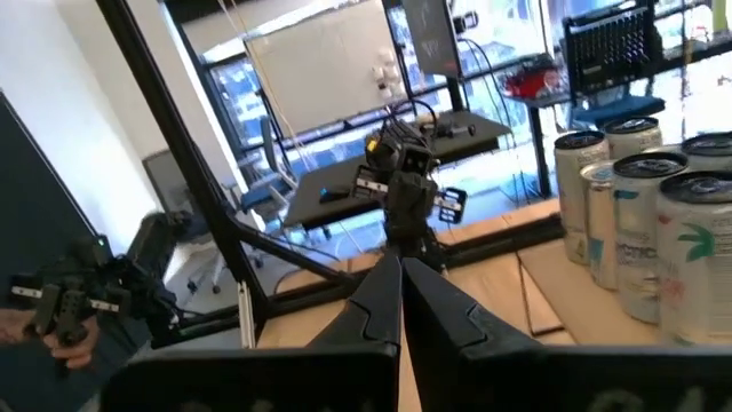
Measured from the camera, the surface at (138, 196) is 311 centimetres away.
The range from the camera to the surface at (382, 147) is 65 centimetres.
From the viewpoint of this photo, the surface at (166, 269) is 91 centimetres away.
The camera's distance to the surface at (517, 168) is greater than its distance to the surface at (642, 38) by 121 centimetres.
The surface at (42, 327) is at a depth of 65 centimetres.
The surface at (24, 98) has a depth from the camera of 246 centimetres.
The vector from the surface at (382, 147) to the surface at (42, 327) has a length of 68 centimetres.
